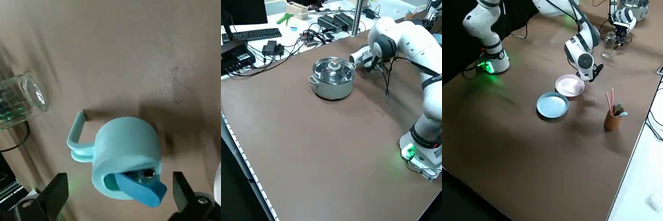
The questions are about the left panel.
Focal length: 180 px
Operator: Is the lid at column 125, row 156 inside 6 cm of the manipulator's finger tips?
A) Yes
B) No
Robot: A
